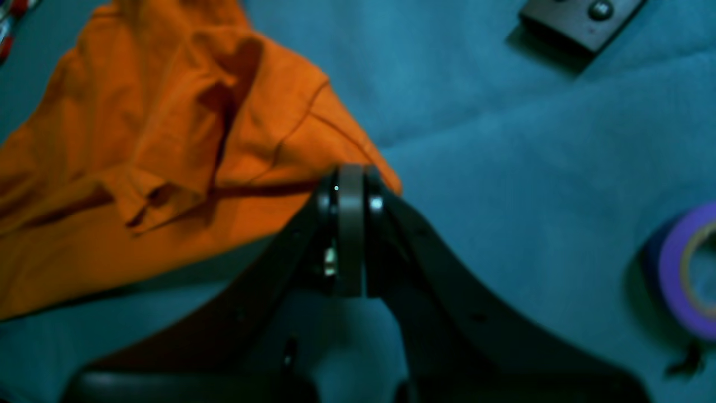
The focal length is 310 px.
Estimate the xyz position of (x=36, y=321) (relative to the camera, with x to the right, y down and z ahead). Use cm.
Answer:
(-32.2, 11.9, 29.9)

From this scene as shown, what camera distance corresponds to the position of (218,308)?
60mm

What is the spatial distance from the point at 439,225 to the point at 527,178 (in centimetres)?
4.8

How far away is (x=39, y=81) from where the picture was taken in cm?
36.1

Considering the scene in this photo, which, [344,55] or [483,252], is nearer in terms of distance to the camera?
[483,252]

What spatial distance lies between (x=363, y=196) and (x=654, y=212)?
12.9cm

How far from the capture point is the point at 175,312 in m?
0.226

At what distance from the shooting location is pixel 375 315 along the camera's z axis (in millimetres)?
166

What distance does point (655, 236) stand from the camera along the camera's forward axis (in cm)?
12.6

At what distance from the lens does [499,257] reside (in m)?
0.149

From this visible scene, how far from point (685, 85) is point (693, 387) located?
0.125 m

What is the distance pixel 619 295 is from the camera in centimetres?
13.1

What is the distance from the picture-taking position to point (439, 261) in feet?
0.236

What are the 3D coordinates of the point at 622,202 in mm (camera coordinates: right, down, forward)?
(116, 0, 134)

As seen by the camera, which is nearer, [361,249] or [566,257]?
[361,249]

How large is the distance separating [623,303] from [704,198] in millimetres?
54

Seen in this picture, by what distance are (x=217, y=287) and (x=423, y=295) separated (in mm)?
181

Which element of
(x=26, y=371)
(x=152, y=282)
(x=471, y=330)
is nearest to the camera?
(x=471, y=330)

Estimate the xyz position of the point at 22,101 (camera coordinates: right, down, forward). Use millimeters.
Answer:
(-418, -125, 372)

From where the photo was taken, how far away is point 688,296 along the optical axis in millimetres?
110

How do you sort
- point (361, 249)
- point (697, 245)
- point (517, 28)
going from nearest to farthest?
point (361, 249) < point (697, 245) < point (517, 28)

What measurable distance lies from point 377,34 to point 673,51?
0.142m
